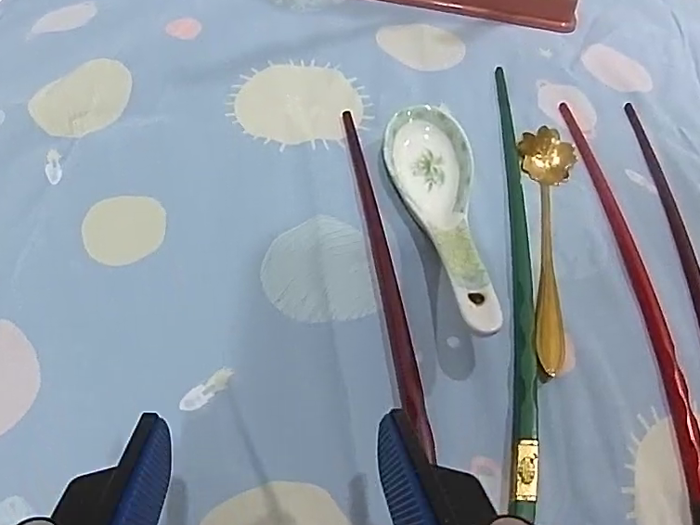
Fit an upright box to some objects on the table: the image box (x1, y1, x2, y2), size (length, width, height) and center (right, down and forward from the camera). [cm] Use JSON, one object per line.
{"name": "white ceramic spoon", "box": [383, 106, 503, 336], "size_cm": [11.3, 3.7, 2.5], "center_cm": [4.2, -2.0, 21.4]}

